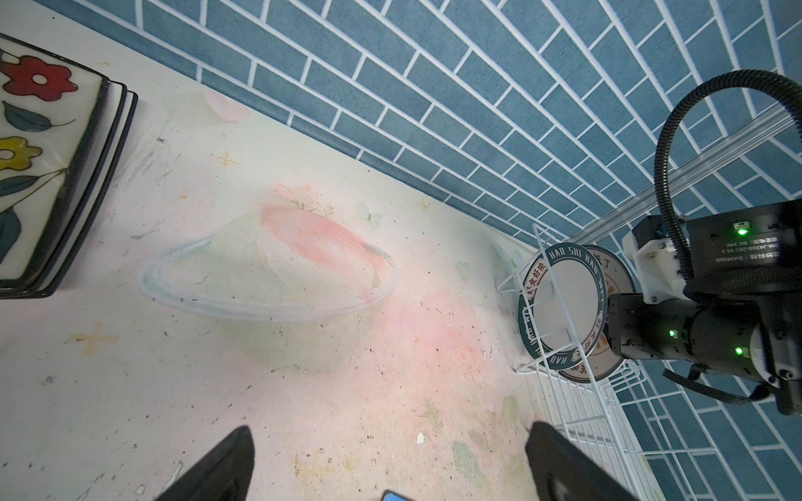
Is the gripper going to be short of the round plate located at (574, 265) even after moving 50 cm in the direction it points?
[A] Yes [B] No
B

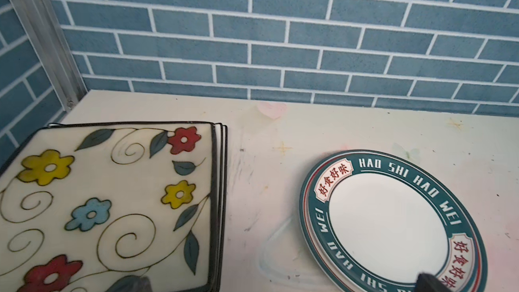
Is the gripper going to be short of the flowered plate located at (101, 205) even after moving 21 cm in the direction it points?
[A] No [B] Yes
A

